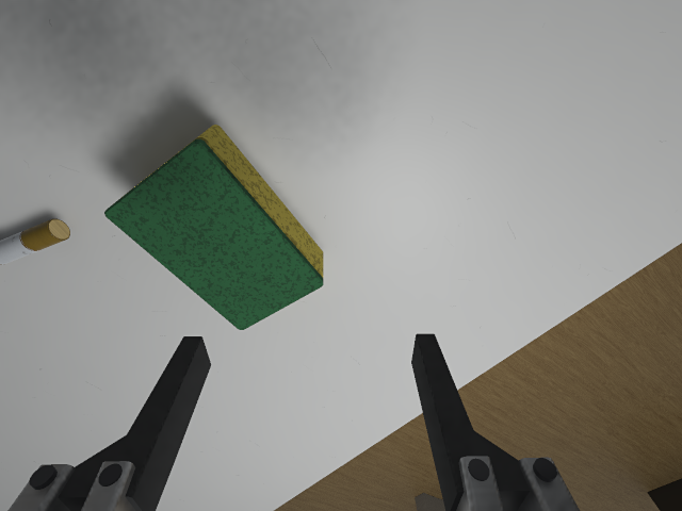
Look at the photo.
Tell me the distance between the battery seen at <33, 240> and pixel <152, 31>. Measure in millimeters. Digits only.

145

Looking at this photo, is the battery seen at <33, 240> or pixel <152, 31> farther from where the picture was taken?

battery seen at <33, 240>

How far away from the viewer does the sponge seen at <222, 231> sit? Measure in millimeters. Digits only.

184

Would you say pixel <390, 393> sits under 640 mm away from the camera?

Yes.

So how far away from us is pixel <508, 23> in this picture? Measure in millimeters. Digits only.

170

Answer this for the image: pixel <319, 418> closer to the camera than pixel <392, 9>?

No.

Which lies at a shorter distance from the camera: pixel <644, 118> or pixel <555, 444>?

pixel <644, 118>

